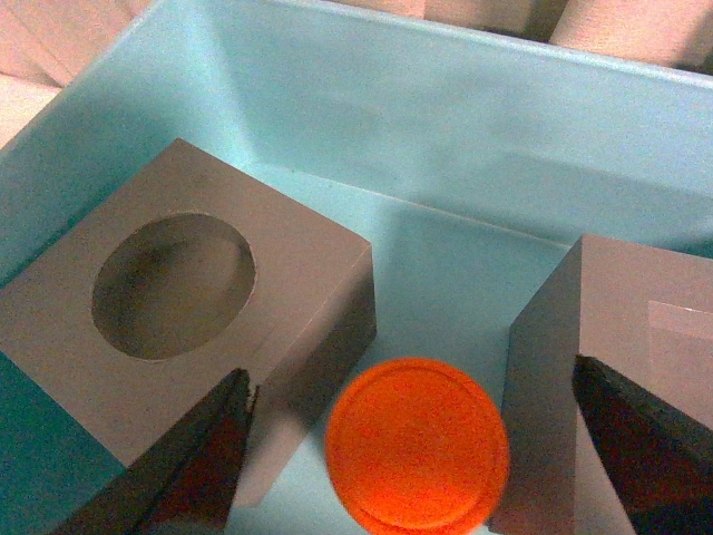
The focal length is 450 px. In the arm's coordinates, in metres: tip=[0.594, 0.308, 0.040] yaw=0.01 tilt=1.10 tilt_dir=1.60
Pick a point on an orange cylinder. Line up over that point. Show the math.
Orange cylinder: pixel (417, 444)
Spot straight below the gripper: (388, 407)
Offset right in the picture ~ 0.007 m
Offset up in the picture ~ -0.010 m
Picture right, in the arm's axes = (cos(yaw), sin(yaw)) = (cos(0.01), sin(0.01)) = (1.000, 0.010)
Picture up, in the arm's axes = (-sin(yaw), cos(yaw)) = (-0.010, 1.000)
Move = offset right * picture right + offset up * picture up = 0.007 * (1.000, 0.010) + (-0.010) * (-0.010, 1.000) = (0.007, -0.010) m
Target = tip + move = (0.594, 0.308) + (0.007, -0.010) = (0.601, 0.298) m
Length of the move = sqrt(0.007**2 + (-0.010)**2) = 0.012 m
Lined up before the move (within 0.02 m)? 0.012 < 0.02, so yes
